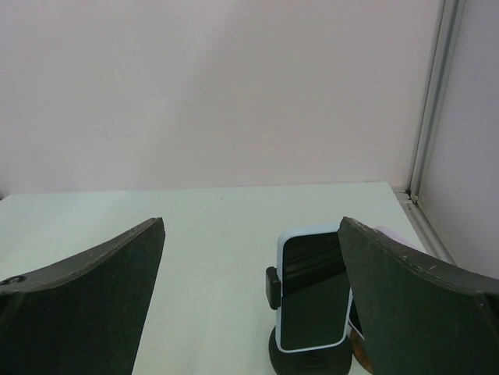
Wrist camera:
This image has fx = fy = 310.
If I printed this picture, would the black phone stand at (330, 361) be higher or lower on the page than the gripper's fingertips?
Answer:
Lower.
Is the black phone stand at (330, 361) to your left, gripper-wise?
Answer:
Nope.
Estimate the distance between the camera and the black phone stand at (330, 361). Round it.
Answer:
0.39 m.
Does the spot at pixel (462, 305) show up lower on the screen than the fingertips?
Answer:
Yep.
